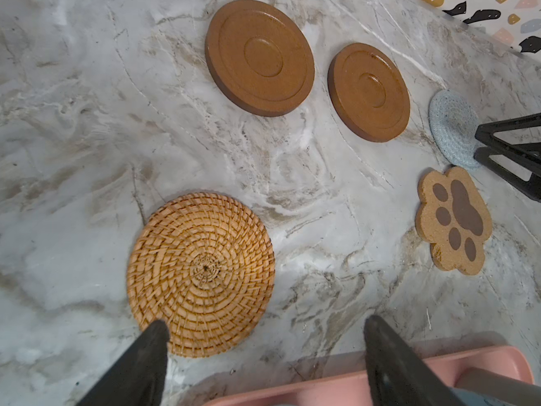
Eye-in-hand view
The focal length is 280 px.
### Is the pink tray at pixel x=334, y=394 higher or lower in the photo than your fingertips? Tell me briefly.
The pink tray at pixel x=334, y=394 is lower in the photo.

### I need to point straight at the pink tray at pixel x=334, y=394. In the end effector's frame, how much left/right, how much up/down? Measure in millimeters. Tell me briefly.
The gripper should go 55 millimeters right and 158 millimeters down.

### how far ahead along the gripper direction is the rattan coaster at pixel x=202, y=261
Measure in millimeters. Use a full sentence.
Along where the gripper points, the separation between its tips and the rattan coaster at pixel x=202, y=261 is 91 millimeters.

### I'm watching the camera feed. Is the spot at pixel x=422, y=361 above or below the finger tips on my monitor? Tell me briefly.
The spot at pixel x=422, y=361 appears below the finger tips in the frame.

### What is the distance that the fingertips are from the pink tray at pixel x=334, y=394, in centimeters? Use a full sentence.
From the fingertips, the distance to the pink tray at pixel x=334, y=394 comes to 17.8 centimeters.

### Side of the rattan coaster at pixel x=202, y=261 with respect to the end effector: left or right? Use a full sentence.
In this image, the rattan coaster at pixel x=202, y=261 sits on the gripper's left.

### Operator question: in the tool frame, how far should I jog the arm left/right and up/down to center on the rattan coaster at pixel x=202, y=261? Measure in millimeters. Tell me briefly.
Move the gripper 46 millimeters left and 56 millimeters down.

